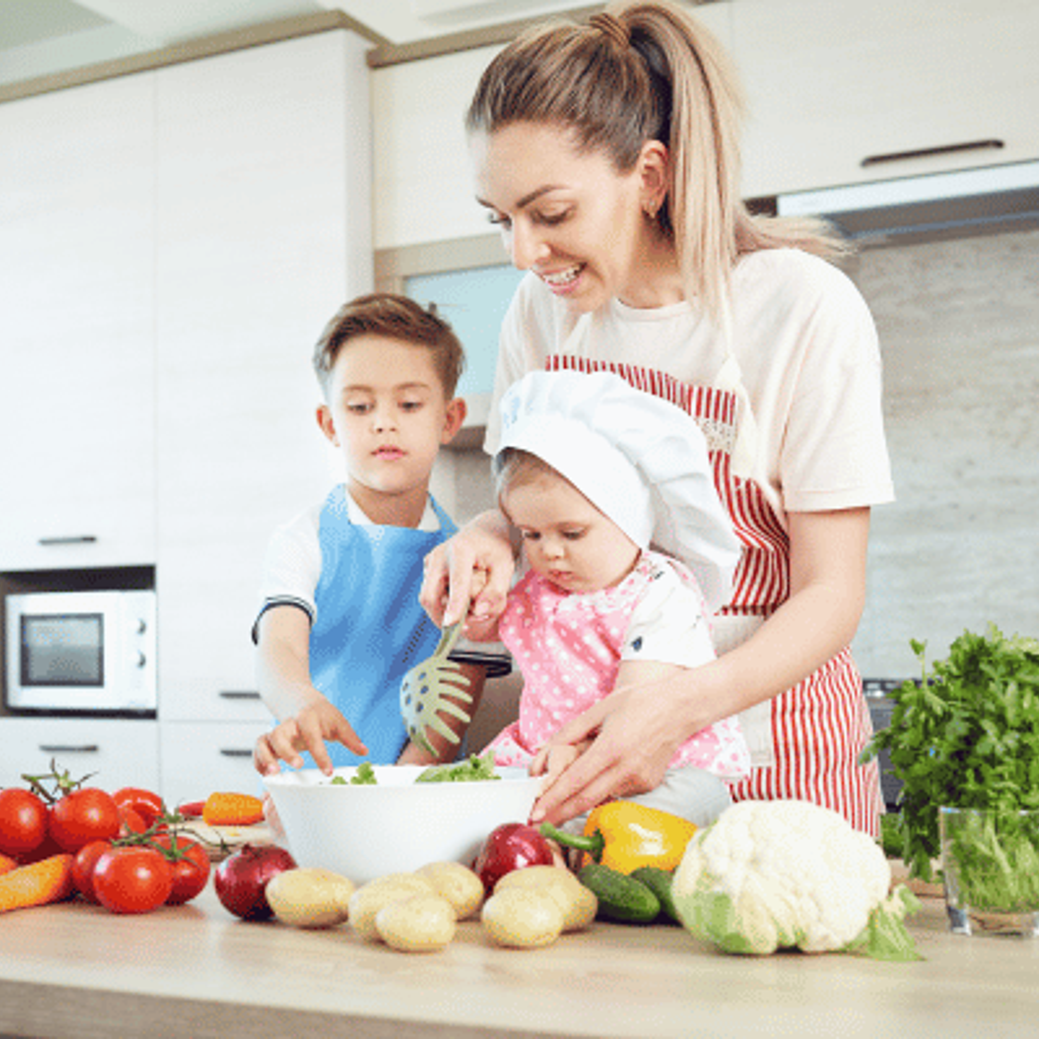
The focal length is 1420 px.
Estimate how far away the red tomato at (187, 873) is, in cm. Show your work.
Opposite edges: (180, 835), (180, 905)
Real span ≈ 4.8 cm
Apparent span = 905 - 835 = 70 px
Distance from the camera = focal length · real span / apparent span = 1420 · 4.8 / 70 = 97.4 cm
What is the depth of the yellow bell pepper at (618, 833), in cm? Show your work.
Opposite edges: (544, 822), (678, 863)
Real span ≈ 9.1 cm
Apparent span = √((678 - 544)² + (863 - 822)²) = 140 px
Distance from the camera = focal length · real span / apparent span = 1420 · 9.1 / 140 = 92.3 cm
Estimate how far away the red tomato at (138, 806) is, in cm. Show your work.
Opposite edges: (117, 789), (143, 833)
Real span ≈ 4.3 cm
Apparent span = √((143 - 117)² + (833 - 789)²) = 51 px
Distance from the camera = focal length · real span / apparent span = 1420 · 4.3 / 51 = 119.7 cm
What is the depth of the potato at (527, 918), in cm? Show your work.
Opposite edges: (480, 918), (564, 918)
Real span ≈ 4.6 cm
Apparent span = 564 - 480 = 84 px
Distance from the camera = focal length · real span / apparent span = 1420 · 4.6 / 84 = 77.8 cm
